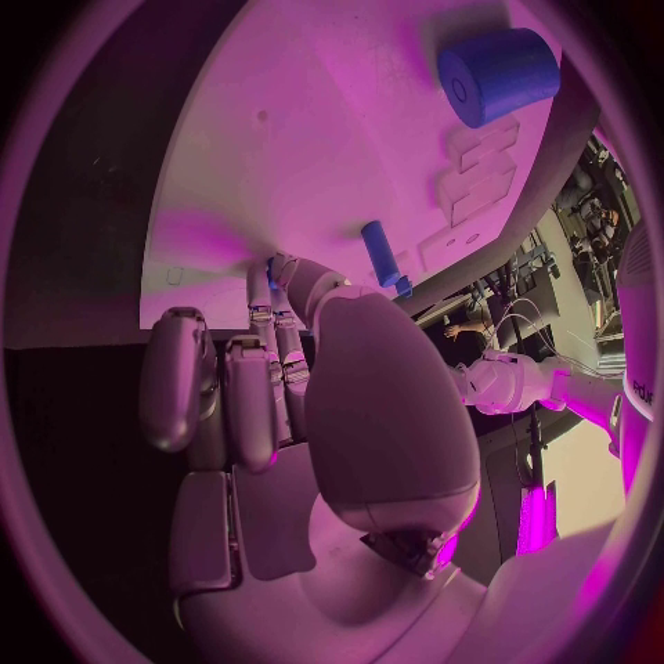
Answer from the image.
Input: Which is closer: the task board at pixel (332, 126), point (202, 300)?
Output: The task board at pixel (332, 126).
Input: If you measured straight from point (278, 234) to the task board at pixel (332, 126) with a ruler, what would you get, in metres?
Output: 0.066 m.
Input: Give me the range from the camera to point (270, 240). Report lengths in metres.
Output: 0.118 m.
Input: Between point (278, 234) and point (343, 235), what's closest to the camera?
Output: Point (278, 234).
